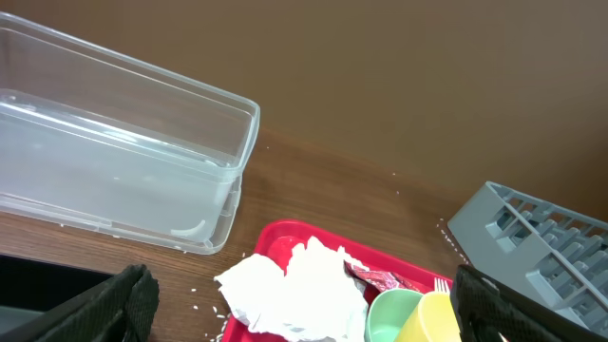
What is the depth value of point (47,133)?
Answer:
~9.2 inches
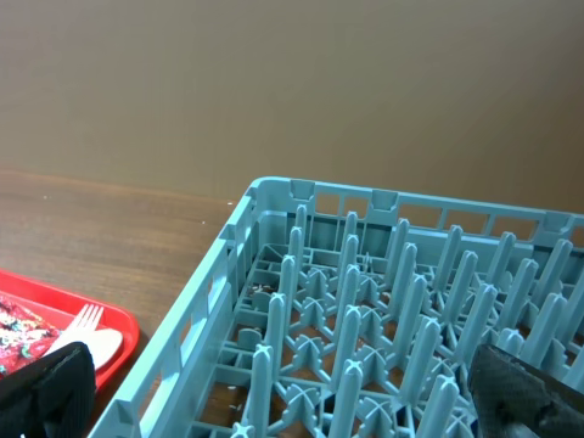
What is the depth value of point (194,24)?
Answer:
~21.5 inches
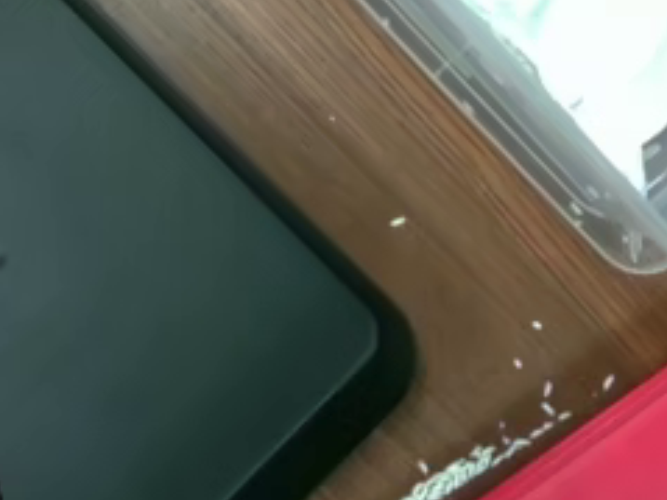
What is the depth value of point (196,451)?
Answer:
~13.8 inches
